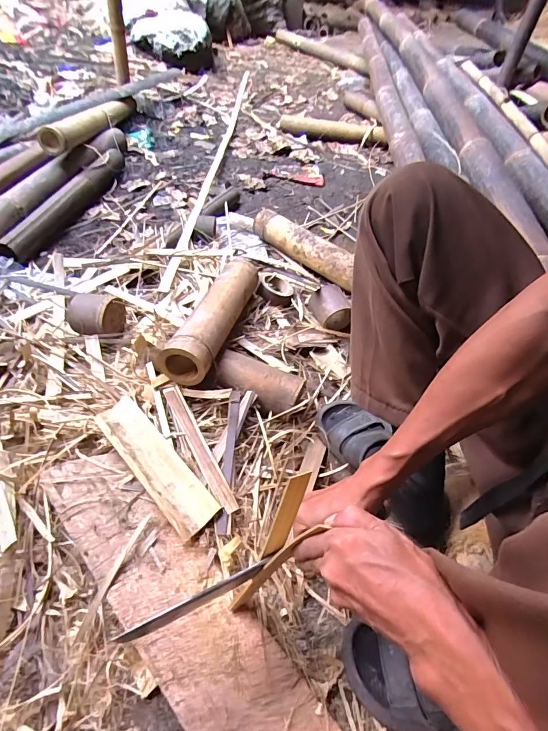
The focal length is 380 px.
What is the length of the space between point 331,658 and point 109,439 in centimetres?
40.9

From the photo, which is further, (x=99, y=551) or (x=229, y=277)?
(x=229, y=277)

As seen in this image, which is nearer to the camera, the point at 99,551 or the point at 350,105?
the point at 99,551

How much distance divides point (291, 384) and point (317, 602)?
12.70 inches

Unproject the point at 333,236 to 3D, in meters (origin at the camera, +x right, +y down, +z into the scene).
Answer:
(0.172, -0.374, 1.101)

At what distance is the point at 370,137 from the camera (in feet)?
4.911

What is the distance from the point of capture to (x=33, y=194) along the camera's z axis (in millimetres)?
995

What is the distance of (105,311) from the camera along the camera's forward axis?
0.721 metres

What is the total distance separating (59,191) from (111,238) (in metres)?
0.175

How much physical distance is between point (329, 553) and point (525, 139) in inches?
54.57

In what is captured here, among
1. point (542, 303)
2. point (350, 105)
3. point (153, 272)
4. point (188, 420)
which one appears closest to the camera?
point (542, 303)

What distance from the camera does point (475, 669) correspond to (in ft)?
0.771

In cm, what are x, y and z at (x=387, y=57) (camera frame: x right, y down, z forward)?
(56.9, -154.7, 191.9)

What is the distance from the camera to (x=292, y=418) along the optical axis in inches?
26.48

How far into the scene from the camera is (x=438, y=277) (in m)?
0.387

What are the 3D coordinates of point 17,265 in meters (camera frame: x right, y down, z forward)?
(-0.587, -0.230, 0.874)

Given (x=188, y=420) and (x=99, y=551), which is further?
(x=188, y=420)

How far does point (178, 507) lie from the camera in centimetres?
51.4

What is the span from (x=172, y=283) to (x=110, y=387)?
32.7 cm

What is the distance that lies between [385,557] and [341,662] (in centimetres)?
28.5

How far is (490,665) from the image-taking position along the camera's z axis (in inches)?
9.14

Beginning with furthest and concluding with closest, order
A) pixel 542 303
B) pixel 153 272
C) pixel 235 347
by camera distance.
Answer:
1. pixel 153 272
2. pixel 235 347
3. pixel 542 303

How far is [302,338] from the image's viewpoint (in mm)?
796
